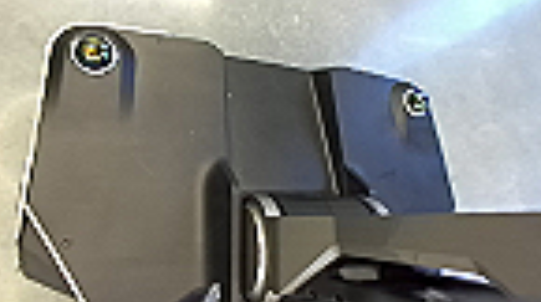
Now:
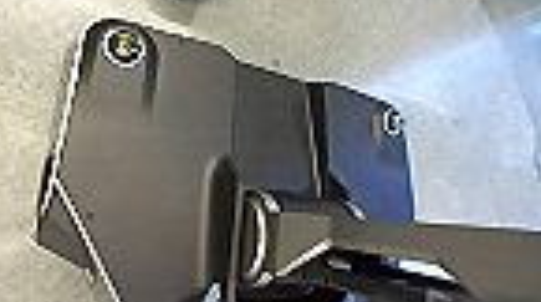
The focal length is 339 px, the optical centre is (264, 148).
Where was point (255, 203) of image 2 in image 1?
[252, 209]
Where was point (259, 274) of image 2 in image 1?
[263, 293]
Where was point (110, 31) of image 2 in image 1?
[76, 39]
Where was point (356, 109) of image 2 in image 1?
[370, 93]
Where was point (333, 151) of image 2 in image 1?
[348, 141]
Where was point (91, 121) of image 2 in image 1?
[63, 137]
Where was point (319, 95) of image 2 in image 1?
[325, 82]
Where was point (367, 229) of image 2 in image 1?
[379, 230]
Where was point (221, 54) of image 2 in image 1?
[208, 49]
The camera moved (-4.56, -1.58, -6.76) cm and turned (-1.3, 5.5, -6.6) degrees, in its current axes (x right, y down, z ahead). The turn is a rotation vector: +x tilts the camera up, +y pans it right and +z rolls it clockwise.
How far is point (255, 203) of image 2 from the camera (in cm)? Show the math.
Same point in image 1: (252, 209)
Lens distortion: small
Corrected for the turn = (252, 209) rotated by (1.3, -5.5, 6.6) degrees = (213, 198)
Shift in x = 213 - 255 = -42 px
Pixels from centre = 213 - 264 = -51 px
Depth = (focal length * move right - pixels from centre * move ahead) / shift = (339 * (-4.56) - (-51) * (-6.76)) / (-42) = (-1545.84 - 344.76) / (-42) = -1890.6 / (-42) = 45.0 cm
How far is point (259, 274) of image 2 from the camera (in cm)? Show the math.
Same point in image 1: (263, 293)
Lens distortion: small
Corrected for the turn = (263, 293) rotated by (1.3, -5.5, 6.6) degrees = (214, 282)
Shift in x = 214 - 259 = -45 px
Pixels from centre = 214 - 264 = -50 px
Depth = (focal length * move right - pixels from centre * move ahead) / shift = (339 * (-4.56) - (-50) * (-6.76)) / (-45) = (-1545.84 - 338) / (-45) = -1883.84 / (-45) = 41.9 cm
